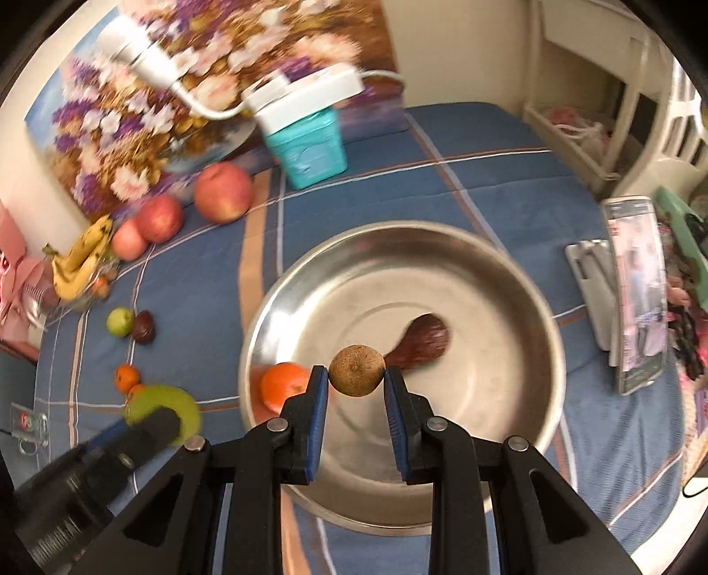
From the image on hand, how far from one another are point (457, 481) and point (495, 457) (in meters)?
0.02

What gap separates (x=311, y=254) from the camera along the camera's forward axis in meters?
0.21

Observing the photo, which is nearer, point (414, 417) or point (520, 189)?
point (414, 417)

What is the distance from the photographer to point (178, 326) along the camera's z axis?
0.825 feet

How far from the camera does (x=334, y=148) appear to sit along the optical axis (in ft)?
0.88

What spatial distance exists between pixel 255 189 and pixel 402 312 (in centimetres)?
25.7

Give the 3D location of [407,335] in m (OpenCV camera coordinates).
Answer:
(0.037, 0.022, 0.179)

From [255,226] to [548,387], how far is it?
31.3 centimetres

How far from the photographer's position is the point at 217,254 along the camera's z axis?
27.8cm

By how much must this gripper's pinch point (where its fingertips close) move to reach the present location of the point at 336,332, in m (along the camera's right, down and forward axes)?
(-0.014, -0.013, 0.087)

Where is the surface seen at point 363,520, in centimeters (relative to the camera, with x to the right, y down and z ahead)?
(0.7, 13.3, 12.7)

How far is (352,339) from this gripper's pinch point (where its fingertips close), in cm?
8.3

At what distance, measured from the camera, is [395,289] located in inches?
8.65

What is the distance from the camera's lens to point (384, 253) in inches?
8.71

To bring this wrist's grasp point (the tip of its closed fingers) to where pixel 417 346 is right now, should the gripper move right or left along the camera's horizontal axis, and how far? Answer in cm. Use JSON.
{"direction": "right", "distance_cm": 4.1}

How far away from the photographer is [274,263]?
0.25m

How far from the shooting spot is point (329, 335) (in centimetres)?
21.6

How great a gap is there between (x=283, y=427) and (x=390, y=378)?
4.9 centimetres

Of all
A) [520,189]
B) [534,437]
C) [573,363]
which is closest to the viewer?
[534,437]

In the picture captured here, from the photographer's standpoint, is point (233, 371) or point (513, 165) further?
point (513, 165)

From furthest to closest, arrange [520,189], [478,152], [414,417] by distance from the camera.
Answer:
1. [478,152]
2. [520,189]
3. [414,417]

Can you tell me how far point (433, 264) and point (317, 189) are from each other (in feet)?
0.54

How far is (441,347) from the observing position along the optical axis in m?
0.17

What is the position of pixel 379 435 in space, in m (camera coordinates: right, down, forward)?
(0.019, 0.093, 0.177)

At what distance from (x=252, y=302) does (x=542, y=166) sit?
377 millimetres

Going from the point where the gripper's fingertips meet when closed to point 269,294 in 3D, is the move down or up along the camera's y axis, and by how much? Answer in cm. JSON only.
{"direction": "up", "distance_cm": 4.4}

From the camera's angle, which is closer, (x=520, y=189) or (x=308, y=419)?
(x=308, y=419)
